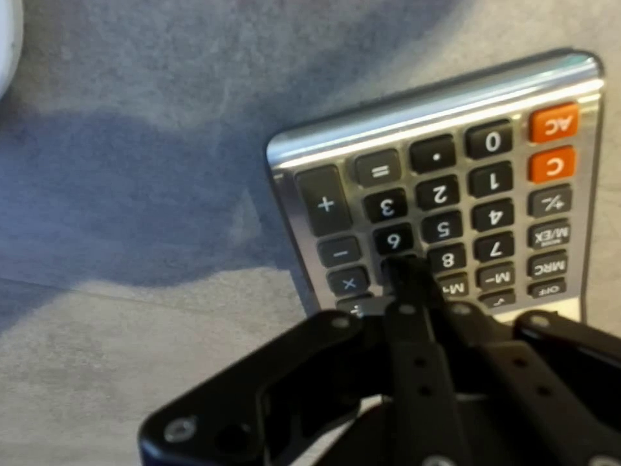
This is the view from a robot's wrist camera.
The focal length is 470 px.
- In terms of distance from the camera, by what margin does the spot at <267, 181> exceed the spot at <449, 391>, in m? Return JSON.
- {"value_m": 0.071}
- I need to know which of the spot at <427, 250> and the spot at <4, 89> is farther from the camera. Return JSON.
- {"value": "spot at <427, 250>"}
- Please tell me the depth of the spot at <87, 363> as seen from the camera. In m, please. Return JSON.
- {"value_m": 0.212}
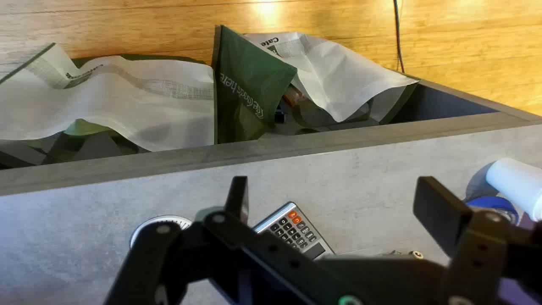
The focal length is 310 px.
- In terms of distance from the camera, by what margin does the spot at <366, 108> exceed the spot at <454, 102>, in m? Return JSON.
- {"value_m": 0.124}
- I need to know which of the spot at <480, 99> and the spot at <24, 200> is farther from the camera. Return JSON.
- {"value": "spot at <480, 99>"}
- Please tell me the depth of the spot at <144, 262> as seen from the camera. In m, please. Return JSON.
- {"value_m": 0.092}
